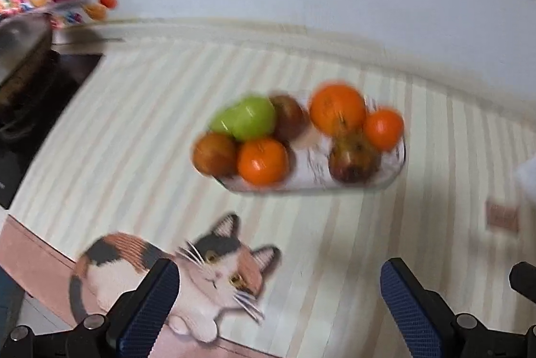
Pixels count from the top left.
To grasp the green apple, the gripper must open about sixty-three millimetres.
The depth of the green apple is three hundred twenty millimetres.
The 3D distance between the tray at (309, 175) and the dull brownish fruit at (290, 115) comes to eighty-two millimetres.
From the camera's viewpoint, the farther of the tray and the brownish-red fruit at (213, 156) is the tray.
